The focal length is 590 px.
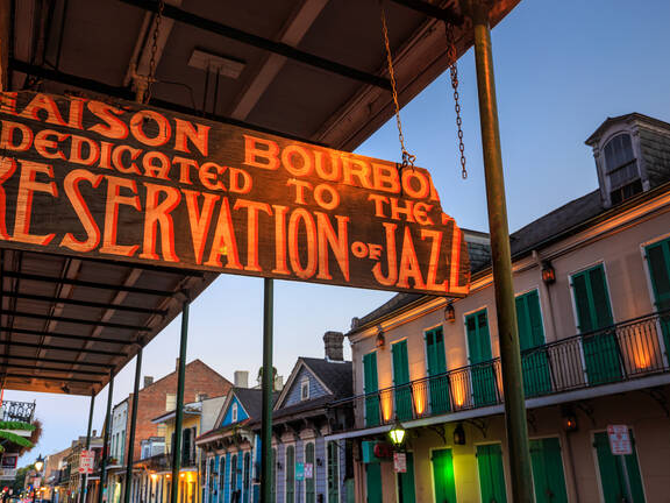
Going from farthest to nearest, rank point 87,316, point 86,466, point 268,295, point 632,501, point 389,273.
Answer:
point 86,466 → point 632,501 → point 87,316 → point 268,295 → point 389,273

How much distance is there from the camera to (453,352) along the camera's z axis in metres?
17.4

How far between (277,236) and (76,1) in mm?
1980

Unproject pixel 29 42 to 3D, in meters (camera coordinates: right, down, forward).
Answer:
(-1.93, -1.32, 3.61)

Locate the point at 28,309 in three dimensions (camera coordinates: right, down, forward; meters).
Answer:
(-4.83, 0.91, 8.96)

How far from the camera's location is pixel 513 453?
8.93ft

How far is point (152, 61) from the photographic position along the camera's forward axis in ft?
9.89

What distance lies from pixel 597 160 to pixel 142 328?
1173 centimetres

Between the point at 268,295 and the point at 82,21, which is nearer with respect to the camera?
the point at 82,21

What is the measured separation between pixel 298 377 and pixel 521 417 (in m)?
26.2

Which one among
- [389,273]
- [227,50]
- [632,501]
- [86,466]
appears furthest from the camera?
[86,466]

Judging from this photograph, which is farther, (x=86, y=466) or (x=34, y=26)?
(x=86, y=466)

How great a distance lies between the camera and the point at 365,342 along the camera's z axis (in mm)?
21691

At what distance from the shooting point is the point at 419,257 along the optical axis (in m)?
3.23

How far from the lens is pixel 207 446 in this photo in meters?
34.8

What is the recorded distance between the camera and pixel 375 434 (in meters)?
19.4

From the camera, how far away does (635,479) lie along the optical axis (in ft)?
39.6

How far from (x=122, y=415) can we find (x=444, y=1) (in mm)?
56503

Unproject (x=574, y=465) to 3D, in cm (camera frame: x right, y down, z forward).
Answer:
(535, 480, 1341)

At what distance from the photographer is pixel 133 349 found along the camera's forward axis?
439 inches

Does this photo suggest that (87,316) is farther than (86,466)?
No

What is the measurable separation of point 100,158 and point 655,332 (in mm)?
12280

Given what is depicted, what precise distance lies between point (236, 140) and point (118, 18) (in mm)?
1331
